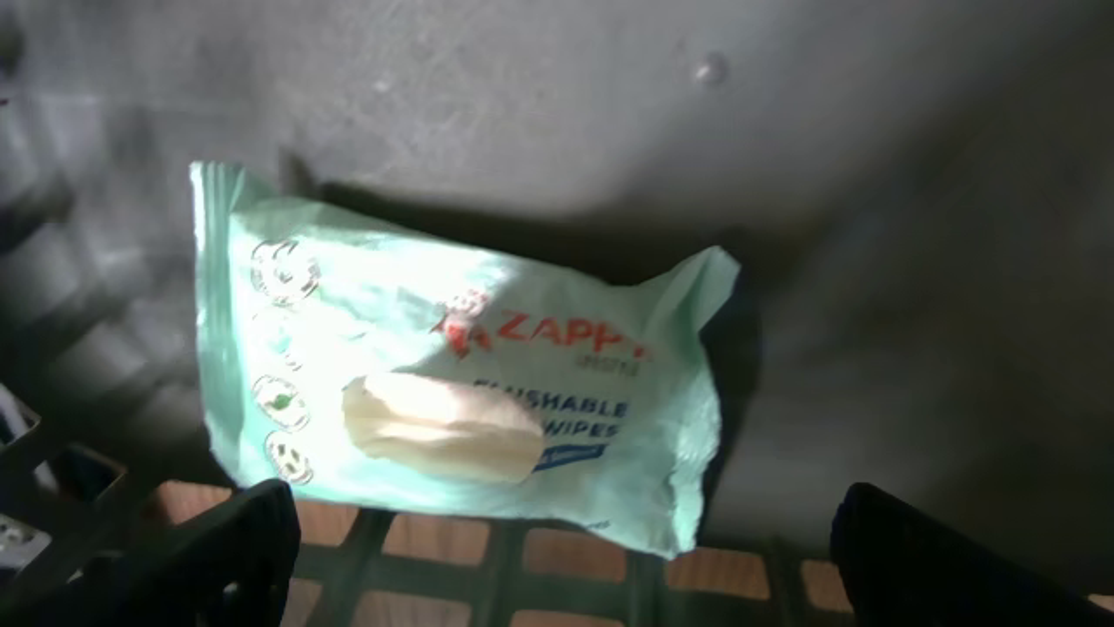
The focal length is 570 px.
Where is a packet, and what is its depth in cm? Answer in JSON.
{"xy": [342, 298], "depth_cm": 11.5}
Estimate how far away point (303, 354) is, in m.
0.121
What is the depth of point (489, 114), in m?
0.124
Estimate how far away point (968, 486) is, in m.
0.148
